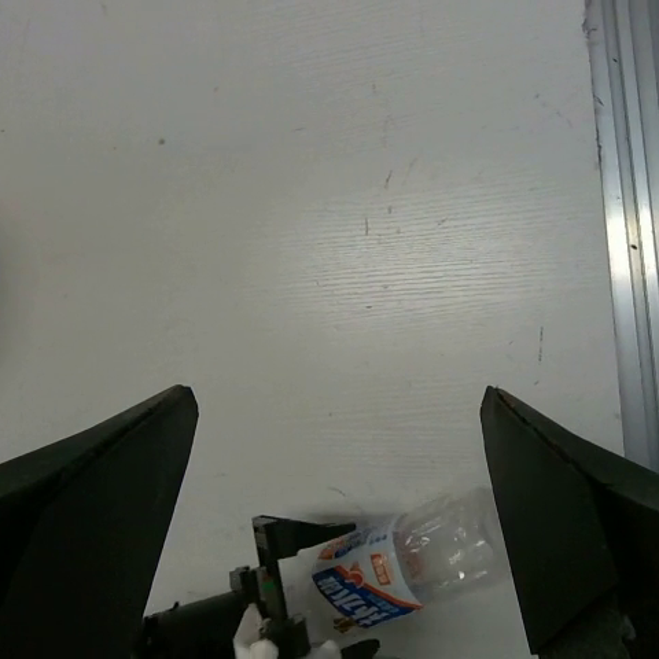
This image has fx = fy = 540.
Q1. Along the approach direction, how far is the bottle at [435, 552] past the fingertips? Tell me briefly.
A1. Approx. 6.1 cm.

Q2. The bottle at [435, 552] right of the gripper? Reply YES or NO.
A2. YES

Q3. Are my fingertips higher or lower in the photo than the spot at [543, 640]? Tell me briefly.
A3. The fingertips are higher in the photo.

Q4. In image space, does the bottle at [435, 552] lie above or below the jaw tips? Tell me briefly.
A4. The bottle at [435, 552] appears below the jaw tips in the photo.

